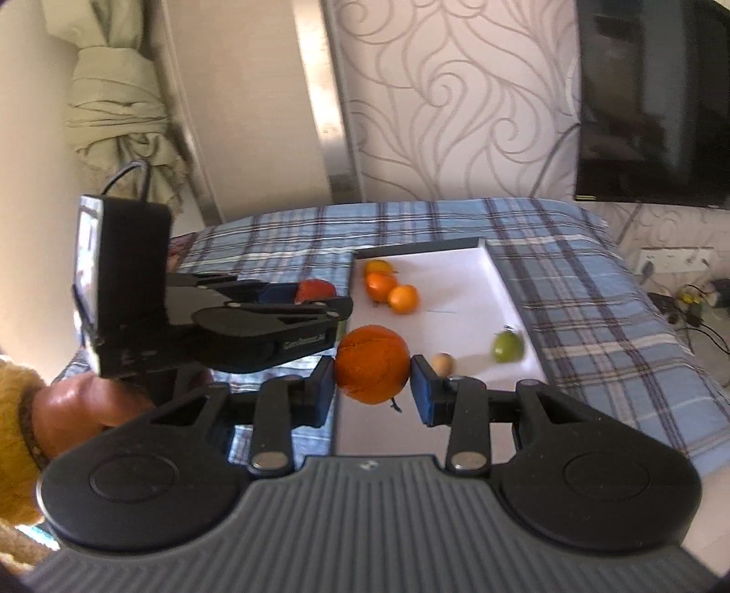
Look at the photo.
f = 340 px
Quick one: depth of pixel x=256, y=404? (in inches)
~3.0 in.
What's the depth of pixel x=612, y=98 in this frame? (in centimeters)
~44.4 cm.
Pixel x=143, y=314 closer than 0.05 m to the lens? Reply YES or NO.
NO.
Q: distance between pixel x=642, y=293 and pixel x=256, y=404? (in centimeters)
~48.3 cm.
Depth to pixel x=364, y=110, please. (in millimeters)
~623 mm.
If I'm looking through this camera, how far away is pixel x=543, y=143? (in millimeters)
~607 mm.
